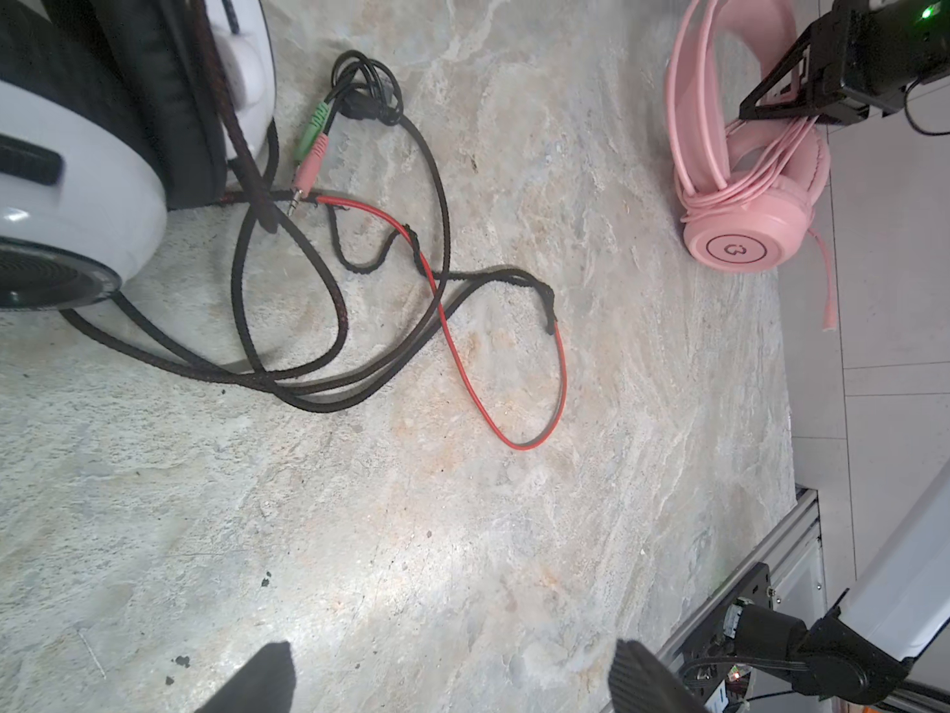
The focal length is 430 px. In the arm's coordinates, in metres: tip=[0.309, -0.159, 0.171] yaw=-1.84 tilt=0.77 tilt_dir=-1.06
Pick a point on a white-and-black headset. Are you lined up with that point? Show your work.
White-and-black headset: at (8, 195)
Going straight down, the gripper lands at: (269, 529)
Gap right in the picture ≈ -0.083 m
Gap up in the picture ≈ 0.102 m
Picture right, in the arm's axes = (cos(yaw), sin(yaw)) = (cos(-1.84), sin(-1.84)) = (-0.266, -0.964)
Picture up, in the arm's axes = (-sin(yaw), cos(yaw)) = (0.964, -0.266)
Move = gap right · picture right + gap up · picture up = -0.083 · (-0.266, -0.964) + 0.102 · (0.964, -0.266) = (0.120, 0.053) m
Target = tip + move = (0.309, -0.159) + (0.120, 0.053) = (0.429, -0.106) m
Length of the move = √(0.120² + 0.053²) = 0.131 m
Lined up (within 0.02 m)? 0.131 ≥ 0.02, so no
